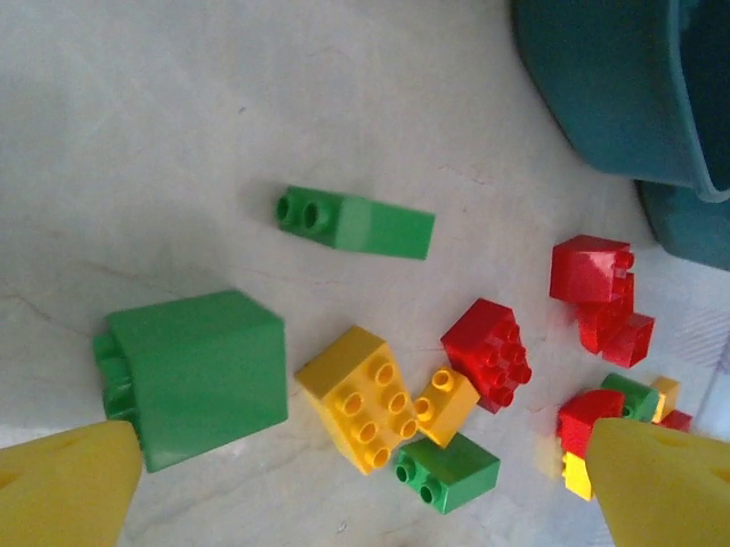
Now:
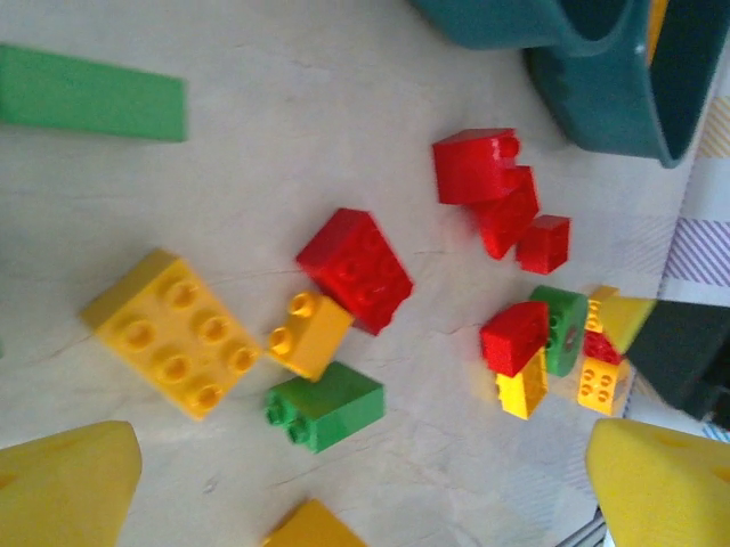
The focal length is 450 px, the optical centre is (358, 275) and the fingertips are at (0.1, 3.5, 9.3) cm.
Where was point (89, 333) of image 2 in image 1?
[298, 389]
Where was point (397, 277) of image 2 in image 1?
[523, 365]
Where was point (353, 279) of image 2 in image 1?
[492, 365]
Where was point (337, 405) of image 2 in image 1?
[464, 474]
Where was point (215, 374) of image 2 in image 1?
[384, 437]
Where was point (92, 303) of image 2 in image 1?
[305, 366]
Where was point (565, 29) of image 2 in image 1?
[704, 185]
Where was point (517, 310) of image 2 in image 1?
[597, 397]
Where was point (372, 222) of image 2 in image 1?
[513, 318]
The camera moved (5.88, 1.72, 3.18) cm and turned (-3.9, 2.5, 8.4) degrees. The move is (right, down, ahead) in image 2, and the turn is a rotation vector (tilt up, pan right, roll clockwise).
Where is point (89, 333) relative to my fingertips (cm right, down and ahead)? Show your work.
Match in image 1: (298, 389)
Lens distortion: small
Corrected for the turn = (298, 389) rotated by (3.9, -2.5, -8.4) degrees = (294, 366)
Parallax in x = 294 - 89 = 205 px
Pixels from centre = 294 - 358 = -64 px
Depth = (focal length × move right - pixels from centre × move ahead) / parallax = (450 × 5.88 - (-64) × 3.18) / 205 = (2646 - (-203.52)) / 205 = 2849.52 / 205 = 13.9 cm
Right of the camera = (x - centre x) × depth / focal length = (89 - 358) × 13.9 / 450 = -8.3 cm
Down from the camera = (y - centre y) × depth / focal length = (333 - 275) × 13.9 / 450 = 1.8 cm
From the fingertips = (right, down, depth) - fingertips = (-8.3, 1.8, 13.9) - (0.1, 3.5, 9.3) = (-8.4, -1.7, 4.6) cm
Is that point where the fingertips would close? no
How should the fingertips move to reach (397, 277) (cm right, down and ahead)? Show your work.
Match in image 1: (523, 365)
Lens distortion: small
Corrected for the turn = (523, 365) rotated by (3.9, -2.5, -8.4) degrees = (509, 310)
Parallax in x = 509 - 397 = 112 px
Pixels from centre = 509 - 358 = 151 px
Depth = (focal length × move right - pixels from centre × move ahead) / parallax = (450 × 5.88 - 151 × 3.18) / 112 = (2646 - 480.18) / 112 = 2165.82 / 112 = 19.3 cm
Right of the camera = (x - centre x) × depth / focal length = (397 - 358) × 19.3 / 450 = 1.7 cm
Down from the camera = (y - centre y) × depth / focal length = (277 - 275) × 19.3 / 450 = 0.1 cm
From the fingertips = (right, down, depth) - fingertips = (1.7, 0.1, 19.3) - (0.1, 3.5, 9.3) = (1.6, -3.4, 10.0) cm
Is that point where the fingertips would close? no
